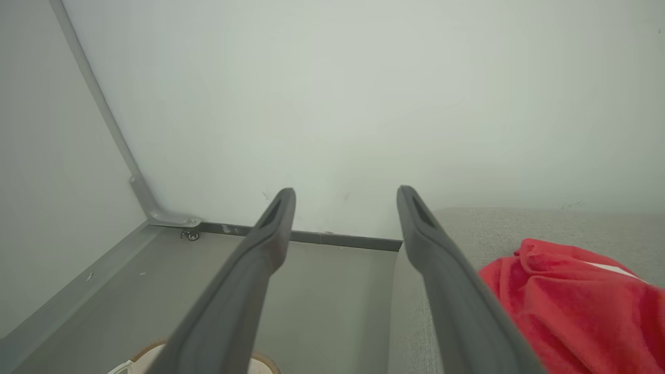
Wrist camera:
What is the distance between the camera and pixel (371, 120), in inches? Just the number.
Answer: 24.5
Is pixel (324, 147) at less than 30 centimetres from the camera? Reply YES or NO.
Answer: NO
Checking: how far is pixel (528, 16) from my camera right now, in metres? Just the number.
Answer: 0.439
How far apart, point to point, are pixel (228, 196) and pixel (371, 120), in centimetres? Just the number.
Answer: 54.5
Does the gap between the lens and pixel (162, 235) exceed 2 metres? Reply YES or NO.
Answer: NO
